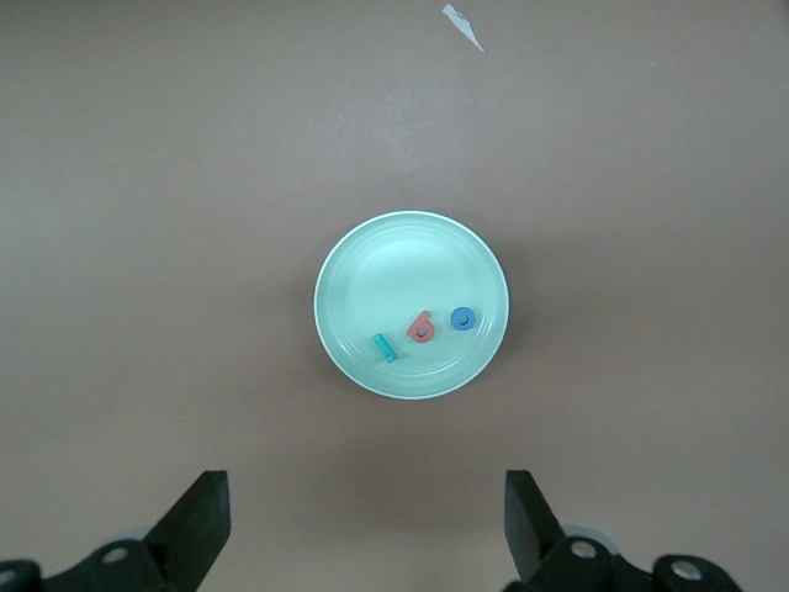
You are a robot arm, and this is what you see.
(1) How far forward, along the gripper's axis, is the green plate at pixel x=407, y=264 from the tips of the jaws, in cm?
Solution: Around 34.2 cm to go.
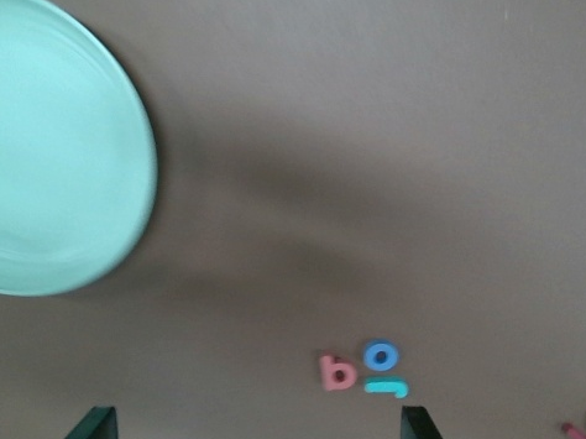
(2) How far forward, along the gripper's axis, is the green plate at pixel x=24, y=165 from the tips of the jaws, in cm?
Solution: Around 17.3 cm to go.
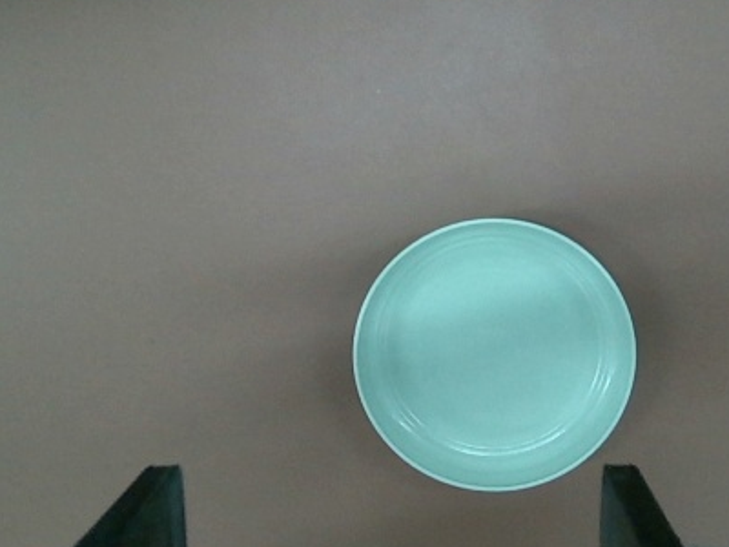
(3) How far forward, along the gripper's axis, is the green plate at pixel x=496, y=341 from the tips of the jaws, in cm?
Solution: Around 34.8 cm to go.
